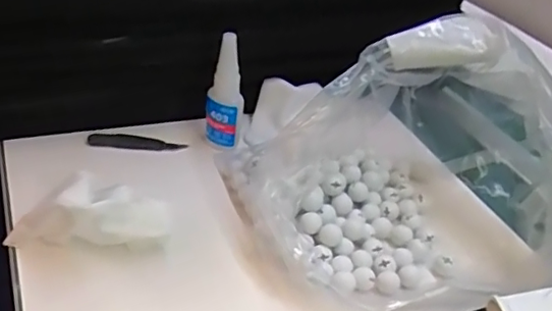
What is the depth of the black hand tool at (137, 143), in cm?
51.5
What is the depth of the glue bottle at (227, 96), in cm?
50.6
